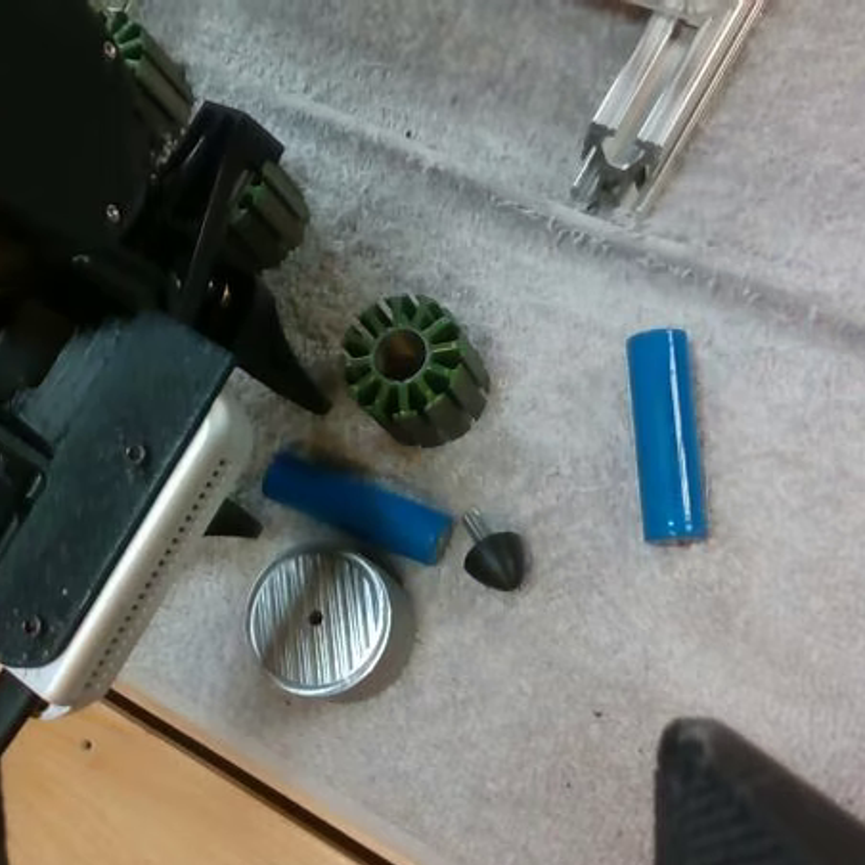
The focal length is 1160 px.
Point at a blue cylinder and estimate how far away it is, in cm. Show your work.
Position in the image: (659, 354)
Edges: (655, 329), (677, 543)
Size in pixels = sqrt((677 - 655)**2 + (543 - 329)**2) = 215 px
Real size ~ 6.6 cm
Depth = focal length * real size / size in pixels = 1160 * 6.6 / 215 = 35.6 cm
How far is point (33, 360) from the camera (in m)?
0.28
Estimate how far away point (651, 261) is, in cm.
37.8
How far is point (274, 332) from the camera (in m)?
0.35
